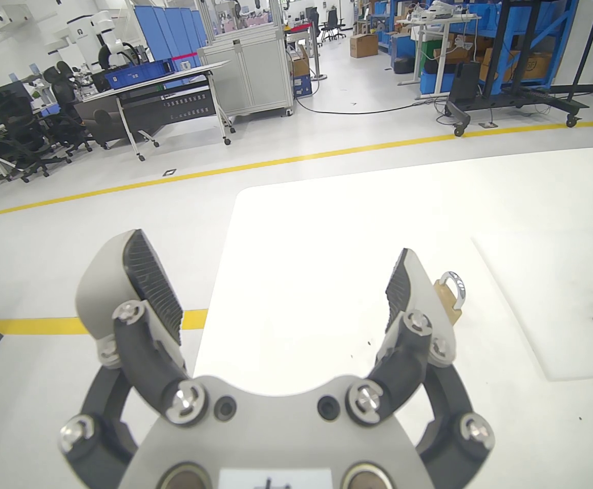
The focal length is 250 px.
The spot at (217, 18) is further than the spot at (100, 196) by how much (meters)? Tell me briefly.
It's 0.36m deeper.
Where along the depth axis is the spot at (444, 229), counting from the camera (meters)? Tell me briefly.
Its depth is about 0.38m.
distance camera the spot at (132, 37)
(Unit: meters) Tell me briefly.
Its depth is about 3.99m.
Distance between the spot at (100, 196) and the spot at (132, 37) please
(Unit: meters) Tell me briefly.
Straight line: 4.00m.
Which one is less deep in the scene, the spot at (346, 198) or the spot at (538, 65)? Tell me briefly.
That would be the spot at (346, 198).
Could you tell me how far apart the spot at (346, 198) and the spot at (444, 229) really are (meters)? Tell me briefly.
My estimate is 0.17m.
